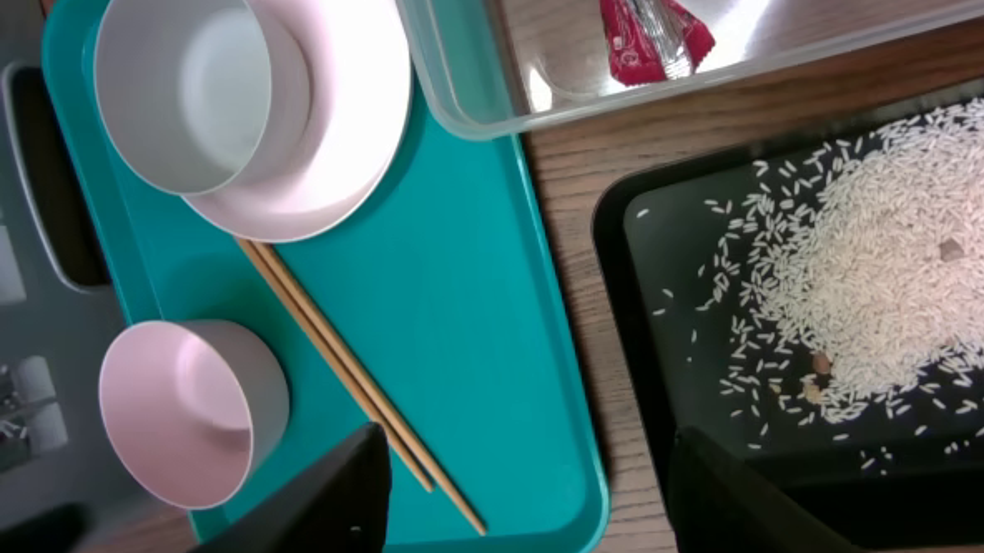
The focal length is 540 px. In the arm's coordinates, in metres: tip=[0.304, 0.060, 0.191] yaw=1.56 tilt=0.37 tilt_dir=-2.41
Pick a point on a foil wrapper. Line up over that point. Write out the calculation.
Foil wrapper: pixel (649, 29)
Going straight down, the gripper lands at: (622, 266)
Offset right in the picture ≈ 0.010 m
Offset up in the picture ≈ 0.111 m
Picture right, in the arm's axes = (cos(yaw), sin(yaw)) = (cos(1.56), sin(1.56)) = (0.011, 1.000)
Picture up, in the arm's axes = (-sin(yaw), cos(yaw)) = (-1.000, 0.011)
Move = offset right · picture right + offset up · picture up = 0.010 · (0.011, 1.000) + 0.111 · (-1.000, 0.011) = (-0.111, 0.011) m
Goal = tip + move = (0.304, 0.060) + (-0.111, 0.011) = (0.193, 0.071) m
Length of the move = √((-0.111)² + 0.011²) = 0.112 m
Lined up already (within 0.02 m)? 0.112 ≥ 0.02, so no
